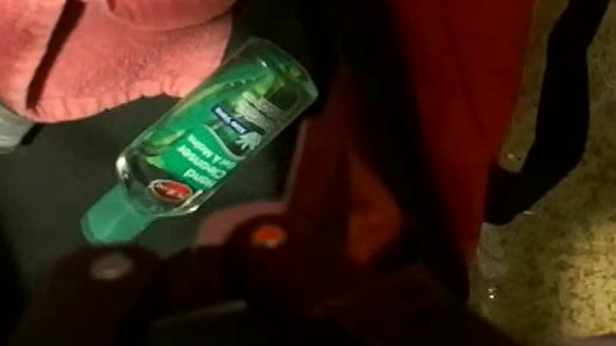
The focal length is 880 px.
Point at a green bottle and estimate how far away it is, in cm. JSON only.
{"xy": [253, 97], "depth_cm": 34.8}
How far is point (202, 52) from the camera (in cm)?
35.4
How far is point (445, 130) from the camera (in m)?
0.324
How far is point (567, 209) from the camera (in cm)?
43.2
